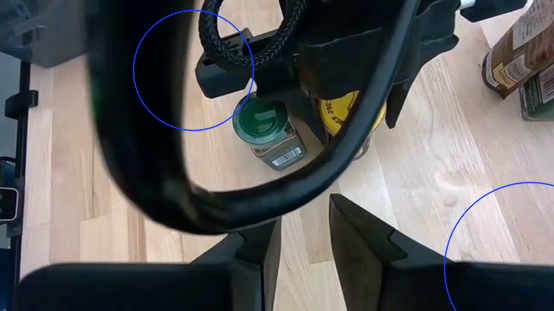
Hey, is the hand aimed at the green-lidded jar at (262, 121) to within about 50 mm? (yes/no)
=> yes
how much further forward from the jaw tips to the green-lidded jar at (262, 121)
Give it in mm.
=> 117
